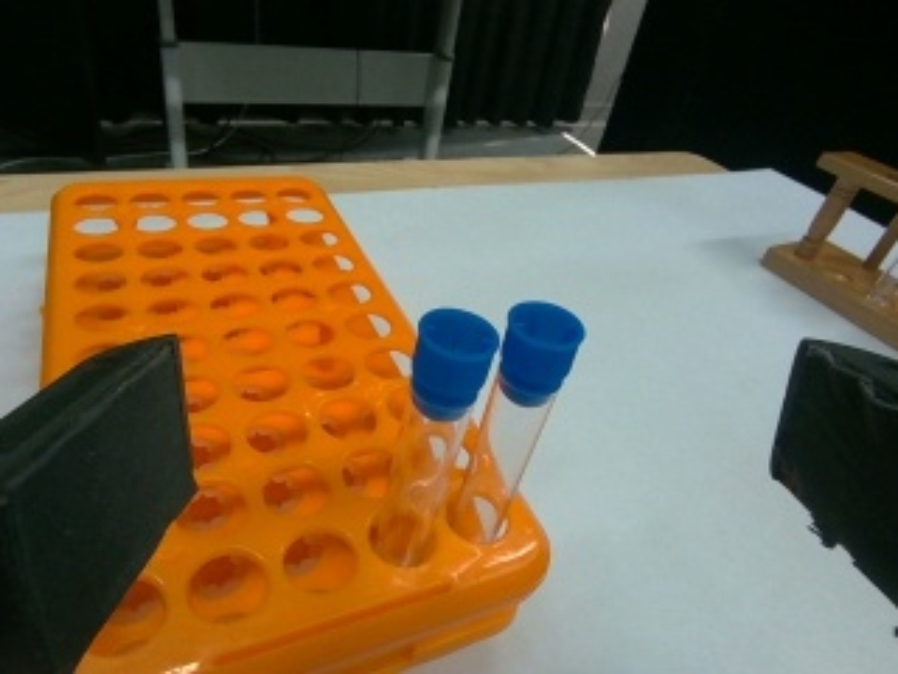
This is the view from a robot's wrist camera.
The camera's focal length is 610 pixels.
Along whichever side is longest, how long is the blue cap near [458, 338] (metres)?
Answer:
0.023 m
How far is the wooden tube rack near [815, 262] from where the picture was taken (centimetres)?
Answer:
42.7 cm
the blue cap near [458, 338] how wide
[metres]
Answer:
0.014 m
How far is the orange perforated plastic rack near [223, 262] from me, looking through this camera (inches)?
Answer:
9.9 in
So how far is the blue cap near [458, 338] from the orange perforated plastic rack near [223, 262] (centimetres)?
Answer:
16.3 cm
